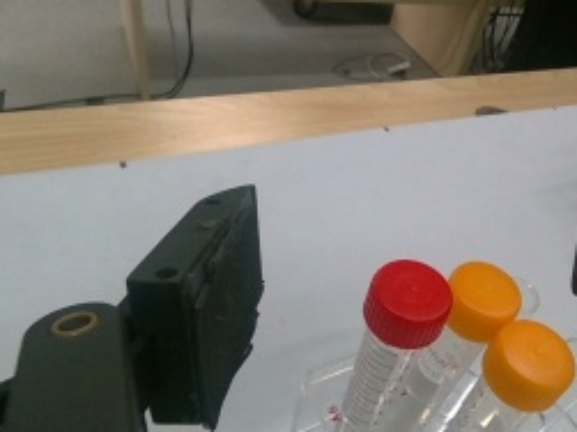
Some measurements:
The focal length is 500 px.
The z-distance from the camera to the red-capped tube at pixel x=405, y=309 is one hundred fifteen millimetres.
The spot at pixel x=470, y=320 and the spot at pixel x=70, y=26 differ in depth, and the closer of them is the spot at pixel x=470, y=320.
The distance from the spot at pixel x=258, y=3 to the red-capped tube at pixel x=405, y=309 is two thousand four hundred forty-eight millimetres.
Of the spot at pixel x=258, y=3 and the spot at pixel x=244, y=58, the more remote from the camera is the spot at pixel x=258, y=3.
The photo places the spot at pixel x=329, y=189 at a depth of three hundred forty-one millimetres.
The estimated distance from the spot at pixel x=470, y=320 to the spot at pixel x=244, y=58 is one thousand nine hundred ten millimetres.
